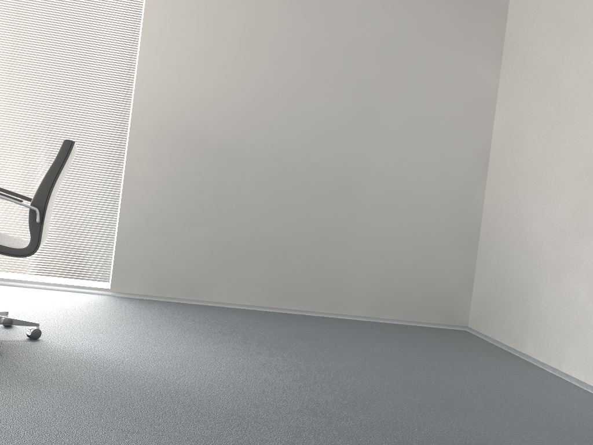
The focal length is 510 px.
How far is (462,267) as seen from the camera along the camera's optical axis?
4.57m

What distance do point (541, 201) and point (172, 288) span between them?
2.93 metres

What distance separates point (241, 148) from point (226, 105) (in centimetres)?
37

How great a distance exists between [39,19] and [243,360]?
3.22 meters

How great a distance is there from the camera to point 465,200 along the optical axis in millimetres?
4561

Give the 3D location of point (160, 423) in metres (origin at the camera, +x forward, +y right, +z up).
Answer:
(1.86, -0.50, -0.73)

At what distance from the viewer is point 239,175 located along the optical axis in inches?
168

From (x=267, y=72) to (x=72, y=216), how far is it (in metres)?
1.99

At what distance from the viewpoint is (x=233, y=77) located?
4.25 meters

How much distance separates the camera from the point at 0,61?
4.06 m

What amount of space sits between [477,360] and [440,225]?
4.61 ft

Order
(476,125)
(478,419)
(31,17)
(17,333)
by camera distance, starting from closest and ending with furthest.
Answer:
1. (478,419)
2. (17,333)
3. (31,17)
4. (476,125)

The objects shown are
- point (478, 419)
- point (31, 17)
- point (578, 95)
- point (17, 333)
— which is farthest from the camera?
point (31, 17)

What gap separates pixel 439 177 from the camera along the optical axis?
14.8 ft

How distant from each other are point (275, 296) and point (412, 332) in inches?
45.7

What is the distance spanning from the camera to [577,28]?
3.60m

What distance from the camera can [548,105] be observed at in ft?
12.5

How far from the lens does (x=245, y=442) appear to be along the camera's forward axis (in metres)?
1.79

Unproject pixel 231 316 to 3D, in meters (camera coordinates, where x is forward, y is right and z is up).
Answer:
(3.92, -0.50, -0.71)

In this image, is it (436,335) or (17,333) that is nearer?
(17,333)

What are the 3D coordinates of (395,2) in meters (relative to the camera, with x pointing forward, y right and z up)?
(4.43, 0.85, 1.90)

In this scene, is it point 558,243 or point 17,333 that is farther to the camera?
point 558,243
